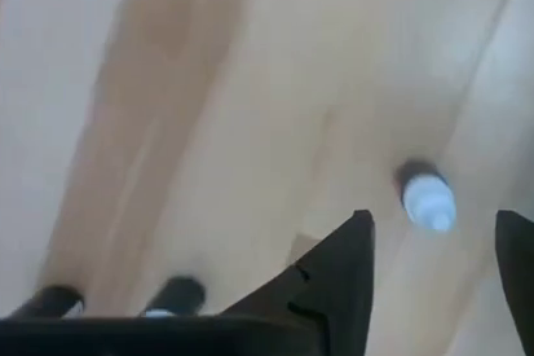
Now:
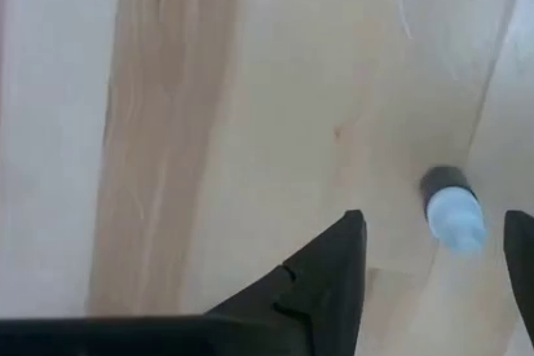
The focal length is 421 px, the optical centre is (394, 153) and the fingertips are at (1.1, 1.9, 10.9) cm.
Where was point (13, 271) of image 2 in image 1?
out of view
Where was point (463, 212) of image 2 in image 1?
[437, 199]
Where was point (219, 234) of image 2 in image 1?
[194, 207]
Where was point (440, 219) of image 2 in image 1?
[415, 204]
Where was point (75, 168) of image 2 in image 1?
[54, 125]
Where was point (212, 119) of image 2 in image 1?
[207, 90]
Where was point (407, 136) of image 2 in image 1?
[390, 127]
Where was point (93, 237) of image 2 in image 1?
[61, 202]
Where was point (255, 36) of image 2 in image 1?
[261, 18]
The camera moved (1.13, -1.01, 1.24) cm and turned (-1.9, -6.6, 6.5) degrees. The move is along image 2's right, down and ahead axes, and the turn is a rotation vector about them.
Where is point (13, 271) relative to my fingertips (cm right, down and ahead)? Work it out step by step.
Match in image 1: out of view, so can't triangulate
Estimated depth ≈ 16.5 cm
Right of the camera ≈ -15.2 cm
Down from the camera ≈ 4.7 cm
From the fingertips = (right, down, depth) - fingertips = (-15.2, 4.7, 16.5) - (1.1, 1.9, 10.9) = (-16.3, 2.8, 5.6) cm
Between the fingers? no
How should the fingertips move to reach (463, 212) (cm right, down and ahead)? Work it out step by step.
Match in image 1: (437, 199)
Lens distortion: small
Without the rotation = (437, 199) rotated by (1.9, 6.6, -6.5) degrees = (491, 178)
Parallax in y = 178 - 212 = -34 px
Pixels from centre = 178 - 153 = 25 px
Depth = (focal length * move down - pixels from centre * move ahead) / parallax = (421 * (-1.01) - 25 * 1.24) / (-34) = (-425.21 - 31) / (-34) = -456.21 / (-34) = 13.4 cm
Right of the camera = (x - centre x) * depth / focal length = (463 - 394) * 13.4 / 421 = 2.2 cm
Down from the camera = (y - centre y) * depth / focal length = (212 - 153) * 13.4 / 421 = 1.9 cm
From the fingertips = (right, down, depth) - fingertips = (2.2, 1.9, 13.4) - (1.1, 1.9, 10.9) = (1.1, 0.0, 2.5) cm
Between the fingers? no
